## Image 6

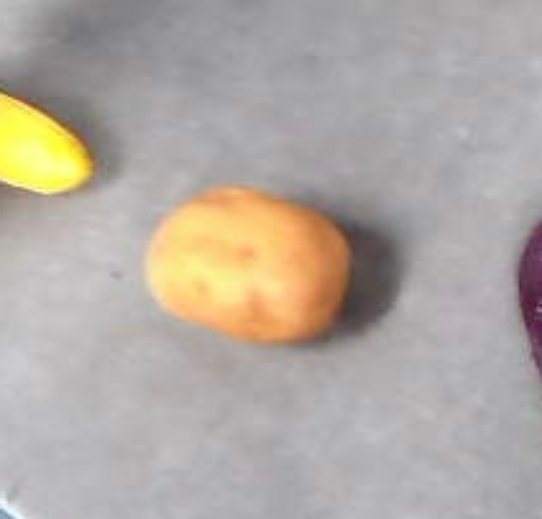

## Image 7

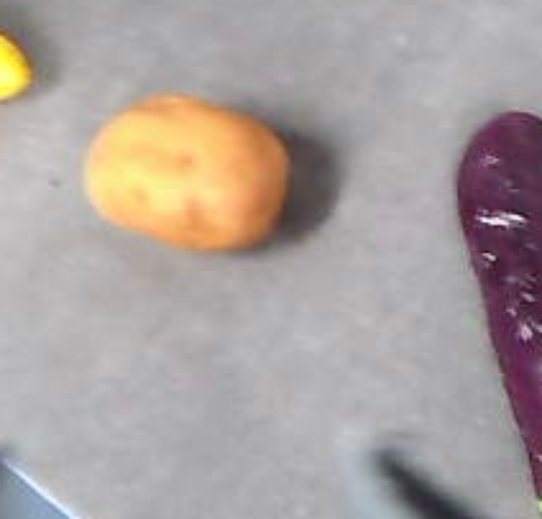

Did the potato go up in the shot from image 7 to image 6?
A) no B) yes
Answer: A
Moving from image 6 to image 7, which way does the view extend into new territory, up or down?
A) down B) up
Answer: A
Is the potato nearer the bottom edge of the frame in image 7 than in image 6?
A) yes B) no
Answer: B
